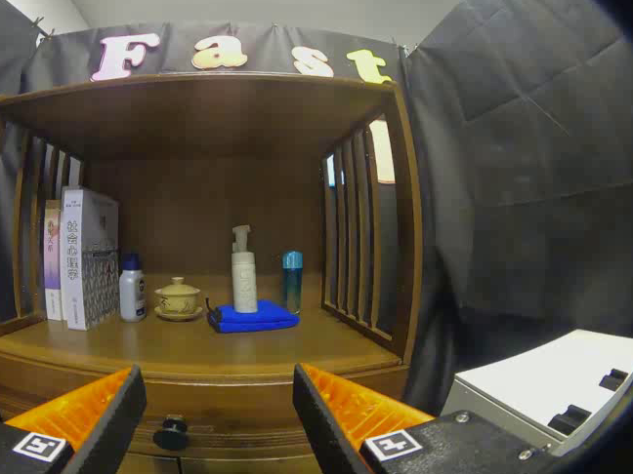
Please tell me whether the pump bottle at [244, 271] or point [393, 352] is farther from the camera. The pump bottle at [244, 271].
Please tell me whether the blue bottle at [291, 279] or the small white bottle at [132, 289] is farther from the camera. The blue bottle.
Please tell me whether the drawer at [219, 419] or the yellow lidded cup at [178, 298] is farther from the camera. The yellow lidded cup.
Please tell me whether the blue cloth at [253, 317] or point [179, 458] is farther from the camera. The blue cloth at [253, 317].
